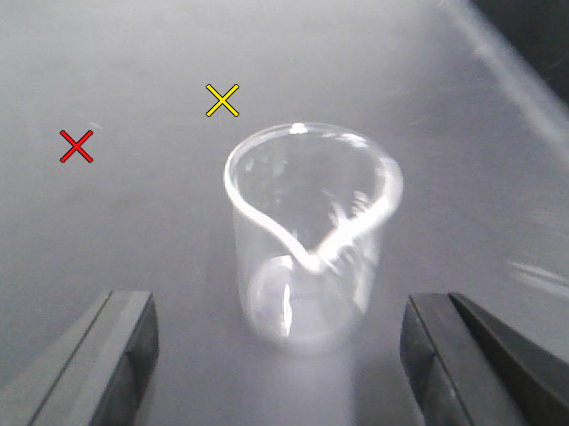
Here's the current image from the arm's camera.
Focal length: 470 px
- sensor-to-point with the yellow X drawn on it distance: 24.6 cm
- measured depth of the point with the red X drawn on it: 21.6 cm
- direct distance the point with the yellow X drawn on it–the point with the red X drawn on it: 7.6 cm
